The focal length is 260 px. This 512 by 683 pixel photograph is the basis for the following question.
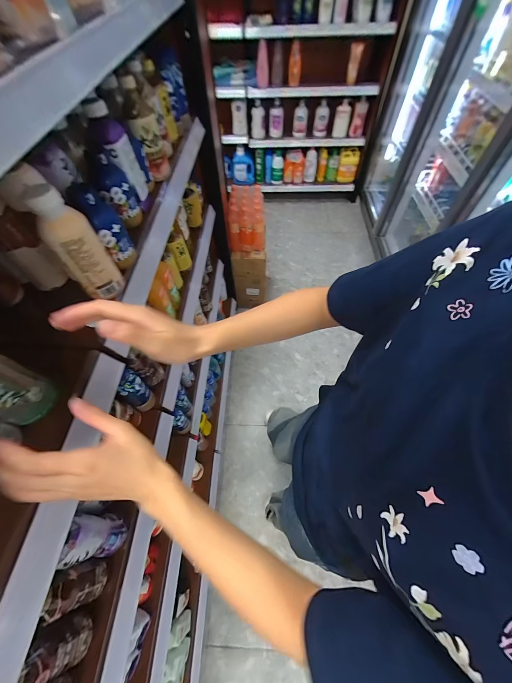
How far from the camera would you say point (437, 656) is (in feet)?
0.546

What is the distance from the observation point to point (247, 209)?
1381mm

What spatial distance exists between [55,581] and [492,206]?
1.696m

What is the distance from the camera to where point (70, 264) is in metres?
0.386

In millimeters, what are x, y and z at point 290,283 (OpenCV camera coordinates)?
(275, -457, 2084)

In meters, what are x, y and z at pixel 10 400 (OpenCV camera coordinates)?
(-0.278, 0.067, 0.298)

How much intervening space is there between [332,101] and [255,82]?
1.972ft

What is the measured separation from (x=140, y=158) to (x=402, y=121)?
2428mm

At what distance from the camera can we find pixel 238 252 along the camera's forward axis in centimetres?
153.1

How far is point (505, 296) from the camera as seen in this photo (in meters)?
0.192

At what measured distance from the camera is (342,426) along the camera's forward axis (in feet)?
1.145

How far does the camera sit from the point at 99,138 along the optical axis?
50.1cm

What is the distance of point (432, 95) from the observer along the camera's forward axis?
50.89 inches

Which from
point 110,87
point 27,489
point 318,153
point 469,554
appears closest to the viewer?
point 469,554

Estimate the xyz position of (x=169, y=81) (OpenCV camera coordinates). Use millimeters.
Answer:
(-230, -692, 703)

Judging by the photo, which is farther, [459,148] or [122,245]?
[459,148]

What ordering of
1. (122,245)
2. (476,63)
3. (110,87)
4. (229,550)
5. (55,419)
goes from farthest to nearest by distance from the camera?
(476,63), (110,87), (122,245), (55,419), (229,550)

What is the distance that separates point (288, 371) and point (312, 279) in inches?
34.92

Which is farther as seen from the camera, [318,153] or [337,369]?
[318,153]

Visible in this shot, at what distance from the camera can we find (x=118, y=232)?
0.441 m

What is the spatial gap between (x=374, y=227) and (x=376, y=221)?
0.046m

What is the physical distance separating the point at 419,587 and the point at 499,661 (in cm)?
4.3

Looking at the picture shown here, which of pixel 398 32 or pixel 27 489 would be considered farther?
pixel 398 32
